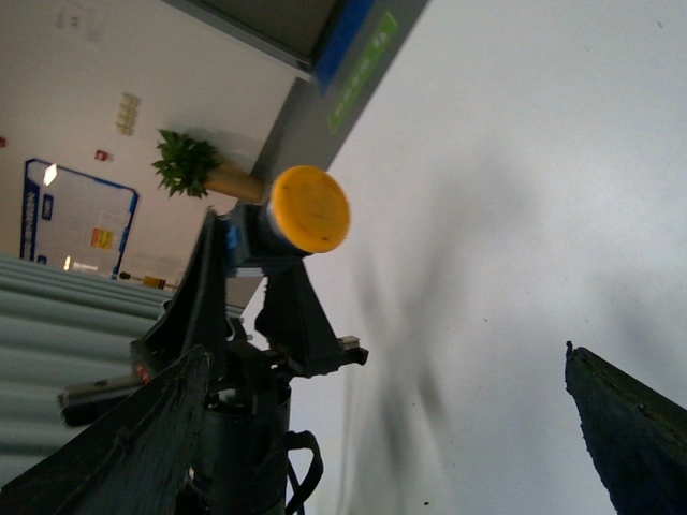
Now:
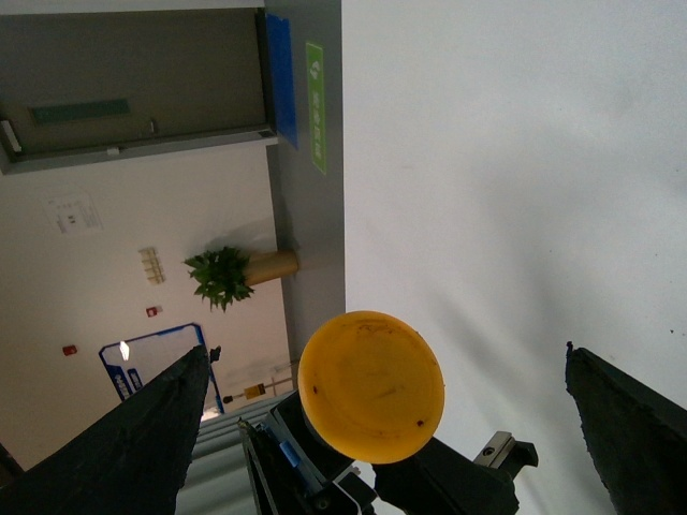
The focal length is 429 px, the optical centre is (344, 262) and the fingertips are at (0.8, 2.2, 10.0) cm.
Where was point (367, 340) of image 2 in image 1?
[322, 186]
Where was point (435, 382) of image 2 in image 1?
[343, 228]
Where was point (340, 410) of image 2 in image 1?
[291, 204]
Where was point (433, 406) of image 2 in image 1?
[336, 236]
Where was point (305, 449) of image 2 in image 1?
[248, 233]
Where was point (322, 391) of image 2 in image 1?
[288, 189]
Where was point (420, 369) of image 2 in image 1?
[339, 218]
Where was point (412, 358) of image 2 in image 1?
[339, 210]
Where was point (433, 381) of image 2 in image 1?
[342, 227]
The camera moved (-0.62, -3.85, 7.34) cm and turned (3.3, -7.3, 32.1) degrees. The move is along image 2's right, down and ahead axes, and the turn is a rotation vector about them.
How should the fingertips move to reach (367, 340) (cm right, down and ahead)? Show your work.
In image 1: (322, 186)
Lens distortion: small
Without the rotation = (322, 186) rotated by (-3.3, 7.3, -32.1) degrees = (344, 218)
Shift in y = 218 - 340 = -122 px
Pixels from centre = 218 - 262 = -44 px
Depth = (focal length × move down - pixels from centre × move ahead) / shift = (429 × (-3.85) - (-44) × 7.34) / (-122) = (-1651.65 - (-322.96)) / (-122) = -1328.69 / (-122) = 10.9 cm
Right of the camera = (x - centre x) × depth / focal length = (367 - 344) × 10.9 / 429 = 0.6 cm
Down from the camera = (y - centre y) × depth / focal length = (340 - 262) × 10.9 / 429 = 2.0 cm
From the fingertips = (right, down, depth) - fingertips = (0.6, 2.0, 10.9) - (0.8, 2.2, 10.0) = (-0.2, -0.2, 0.9) cm
Between the fingers? maybe
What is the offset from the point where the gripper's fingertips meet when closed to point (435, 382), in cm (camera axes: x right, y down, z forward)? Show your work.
In image 1: (343, 228)
Lens distortion: small
Without the rotation = (343, 228) rotated by (-3.3, 7.3, -32.1) degrees = (384, 242)
Shift in y = 242 - 382 = -140 px
Pixels from centre = 242 - 262 = -20 px
Depth = (focal length × move down - pixels from centre × move ahead) / shift = (429 × (-3.85) - (-20) × 7.34) / (-140) = (-1651.65 - (-146.8)) / (-140) = -1504.85 / (-140) = 10.7 cm
Right of the camera = (x - centre x) × depth / focal length = (435 - 344) × 10.7 / 429 = 2.3 cm
Down from the camera = (y - centre y) × depth / focal length = (382 - 262) × 10.7 / 429 = 3.0 cm
From the fingertips = (right, down, depth) - fingertips = (2.3, 3.0, 10.7) - (0.8, 2.2, 10.0) = (1.5, 0.8, 0.7) cm
Between the fingers? yes
